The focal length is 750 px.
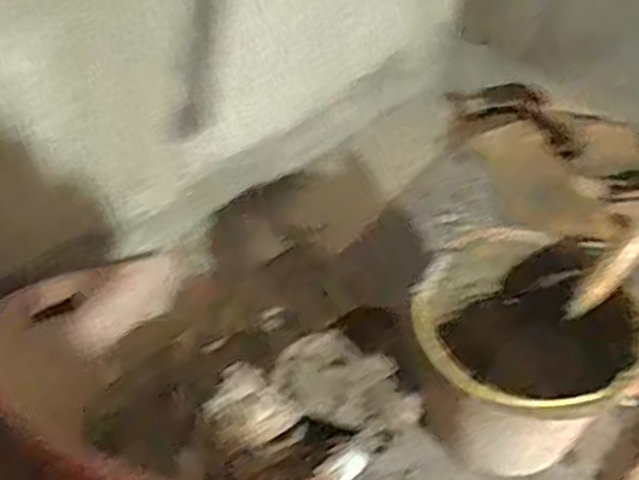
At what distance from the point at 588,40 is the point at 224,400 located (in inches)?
43.99

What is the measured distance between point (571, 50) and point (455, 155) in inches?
16.59

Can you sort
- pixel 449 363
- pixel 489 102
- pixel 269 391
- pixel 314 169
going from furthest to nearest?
pixel 489 102 → pixel 314 169 → pixel 269 391 → pixel 449 363

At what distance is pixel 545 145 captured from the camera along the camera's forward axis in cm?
134.7

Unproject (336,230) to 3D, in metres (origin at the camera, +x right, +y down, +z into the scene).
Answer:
(0.029, -0.018, 1.254)

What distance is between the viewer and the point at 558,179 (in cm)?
132.7

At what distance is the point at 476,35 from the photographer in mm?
1669

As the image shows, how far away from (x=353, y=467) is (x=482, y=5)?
1.146 metres

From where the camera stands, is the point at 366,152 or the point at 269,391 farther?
the point at 366,152

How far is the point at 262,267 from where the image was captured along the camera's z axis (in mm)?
1168

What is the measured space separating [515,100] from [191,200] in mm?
654

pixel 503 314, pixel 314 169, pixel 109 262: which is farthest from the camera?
pixel 314 169

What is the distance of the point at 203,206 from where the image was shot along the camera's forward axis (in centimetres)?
115.3

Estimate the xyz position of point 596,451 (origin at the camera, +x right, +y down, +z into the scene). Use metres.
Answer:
(0.343, 0.259, 0.948)

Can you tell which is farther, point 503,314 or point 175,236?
point 175,236

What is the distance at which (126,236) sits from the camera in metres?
1.072

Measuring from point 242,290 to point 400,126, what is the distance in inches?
21.22

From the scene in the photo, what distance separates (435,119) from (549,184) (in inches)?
11.52

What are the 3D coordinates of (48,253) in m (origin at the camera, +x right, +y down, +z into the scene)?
(-0.361, 0.015, 1.022)

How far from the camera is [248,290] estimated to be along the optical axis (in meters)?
1.154

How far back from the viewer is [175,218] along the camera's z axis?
1120 millimetres

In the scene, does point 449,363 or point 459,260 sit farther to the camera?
point 459,260

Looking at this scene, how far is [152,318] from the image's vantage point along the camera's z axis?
1.084 meters
